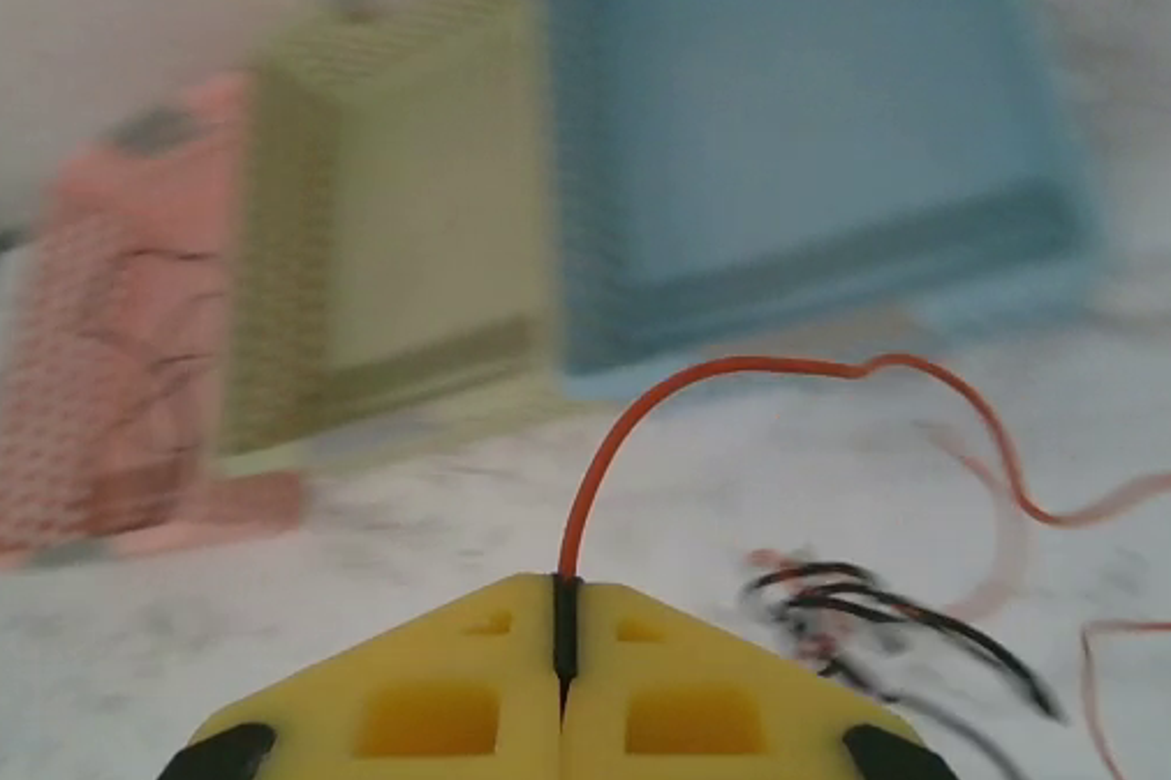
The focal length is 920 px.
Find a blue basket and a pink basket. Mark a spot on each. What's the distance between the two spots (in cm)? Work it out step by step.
Blue basket: at (813, 126), depth: about 44.9 cm
Pink basket: at (107, 410), depth: about 65.1 cm
Gap in the image plane: about 47.9 cm
Depth gap = 65.1 - 44.9 = 20.2 cm
Distance = sqrt(gap in the image plane^2 + depth gap^2) = sqrt(47.9^2 + 20.2^2) = 52.0 cm
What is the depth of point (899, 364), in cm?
38.8
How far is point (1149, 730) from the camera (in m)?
0.304
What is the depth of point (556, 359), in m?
0.378
